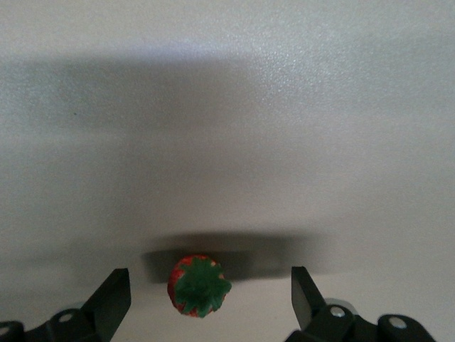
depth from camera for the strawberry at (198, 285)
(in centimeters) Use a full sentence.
The z-distance from the camera to the strawberry at (198, 285) is 14.0 cm.
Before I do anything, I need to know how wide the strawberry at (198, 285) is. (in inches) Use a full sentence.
A gripper closing on the strawberry at (198, 285) needs an opening of about 1.2 in.
